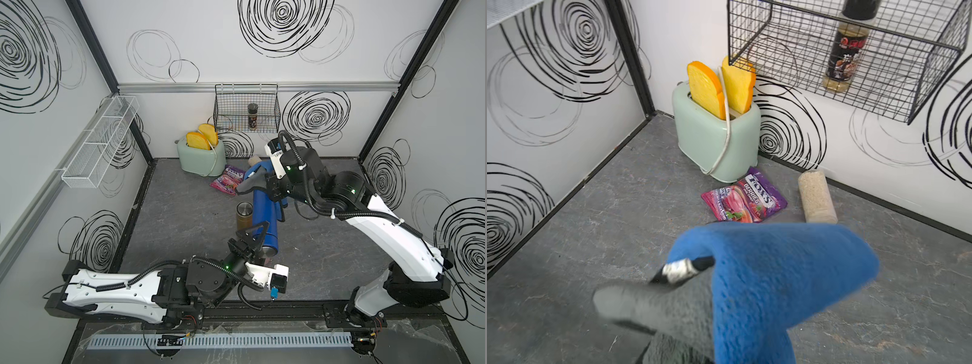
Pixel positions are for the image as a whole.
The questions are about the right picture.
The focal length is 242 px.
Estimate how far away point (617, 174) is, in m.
0.666
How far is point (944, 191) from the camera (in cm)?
53.0
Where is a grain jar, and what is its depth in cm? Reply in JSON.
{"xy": [818, 197], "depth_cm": 54.3}
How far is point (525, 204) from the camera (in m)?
0.612
